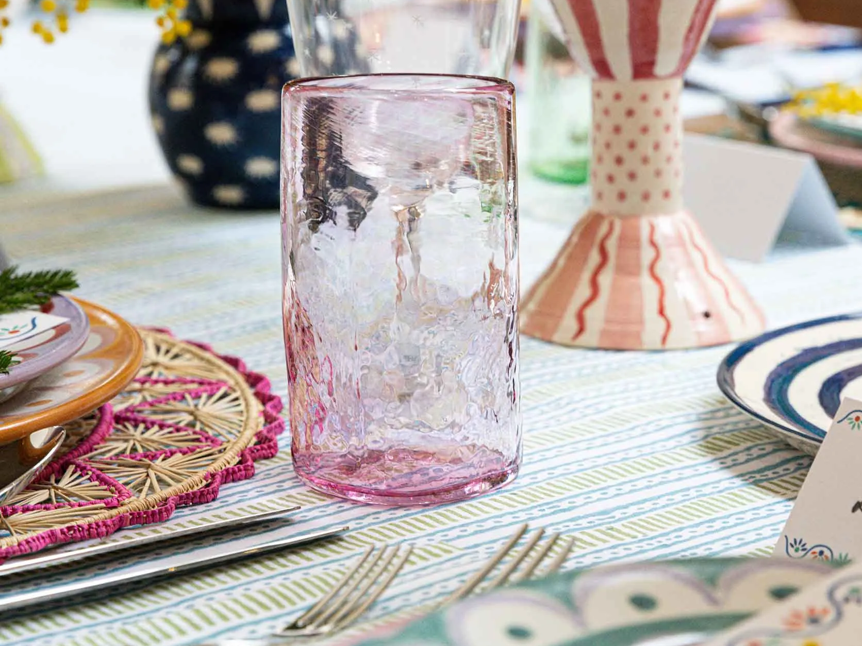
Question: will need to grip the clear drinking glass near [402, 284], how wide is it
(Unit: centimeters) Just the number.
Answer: 7.6

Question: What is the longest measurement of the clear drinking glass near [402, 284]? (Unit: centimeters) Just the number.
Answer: 14.0

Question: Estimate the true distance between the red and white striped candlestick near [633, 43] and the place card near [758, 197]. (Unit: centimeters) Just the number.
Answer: 17.6

